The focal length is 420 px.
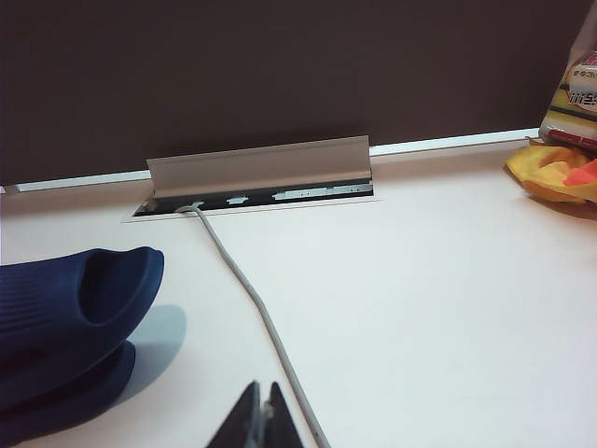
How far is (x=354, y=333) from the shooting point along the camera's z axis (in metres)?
0.390

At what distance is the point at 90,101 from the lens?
2.279 feet

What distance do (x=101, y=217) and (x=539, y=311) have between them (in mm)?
619

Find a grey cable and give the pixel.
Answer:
[246, 288]

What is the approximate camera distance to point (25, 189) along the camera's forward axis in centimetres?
82.5

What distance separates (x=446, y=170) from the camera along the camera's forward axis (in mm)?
636

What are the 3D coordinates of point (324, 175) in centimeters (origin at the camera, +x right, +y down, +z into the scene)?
(3.3, -7.6, 68.3)

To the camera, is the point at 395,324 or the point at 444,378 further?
the point at 395,324

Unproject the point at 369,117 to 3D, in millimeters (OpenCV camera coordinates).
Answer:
(104, -167, 670)

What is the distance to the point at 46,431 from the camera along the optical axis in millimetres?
347

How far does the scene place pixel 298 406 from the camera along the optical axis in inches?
13.16

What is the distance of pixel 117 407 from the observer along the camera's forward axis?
1.183 feet

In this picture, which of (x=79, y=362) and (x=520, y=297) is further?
(x=520, y=297)

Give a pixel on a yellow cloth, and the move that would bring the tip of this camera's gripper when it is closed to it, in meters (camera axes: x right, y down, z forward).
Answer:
[555,172], offset (0.314, -0.098, 0.421)

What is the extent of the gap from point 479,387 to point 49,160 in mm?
775

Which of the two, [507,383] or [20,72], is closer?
[507,383]

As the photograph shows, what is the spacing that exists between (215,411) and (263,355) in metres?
0.063

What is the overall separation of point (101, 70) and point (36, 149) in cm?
21.3

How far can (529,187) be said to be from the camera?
531 mm

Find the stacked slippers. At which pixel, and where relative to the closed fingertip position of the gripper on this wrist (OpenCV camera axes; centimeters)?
(65, 299), offset (-17.2, 2.1, 22.8)
